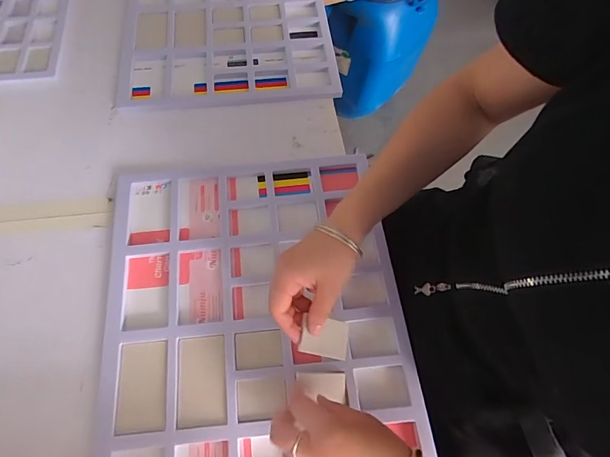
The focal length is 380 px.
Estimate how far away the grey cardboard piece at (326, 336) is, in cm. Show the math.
Endpoints: (301, 334), (348, 342)
Real size ≈ 5.1 cm
Size in the image = √((348 - 301)² + (342 - 334)²) = 48 px
Depth = focal length · real size / size in the image = 380 · 5.1 / 48 = 40.4 cm
